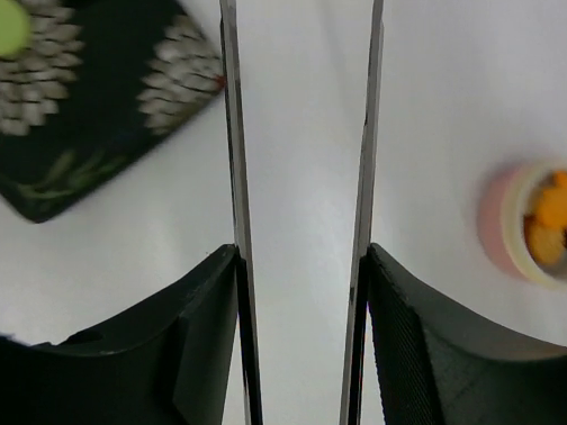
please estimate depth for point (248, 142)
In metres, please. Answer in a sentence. The distance from the camera to point (248, 142) is 0.375 m.
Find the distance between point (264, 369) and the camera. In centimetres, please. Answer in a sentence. Measured from the camera, point (264, 369) is 37.4 cm away.
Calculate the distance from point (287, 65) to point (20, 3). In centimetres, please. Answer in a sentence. Measured in 3D, the distance from point (287, 65) to point (20, 3) is 21.1 cm.
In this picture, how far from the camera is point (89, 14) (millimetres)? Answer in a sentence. From the lens, point (89, 14) is about 342 mm away.
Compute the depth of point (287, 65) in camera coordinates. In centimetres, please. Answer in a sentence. Point (287, 65) sits 38.3 cm from the camera.
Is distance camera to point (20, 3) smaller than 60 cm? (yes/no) Yes.
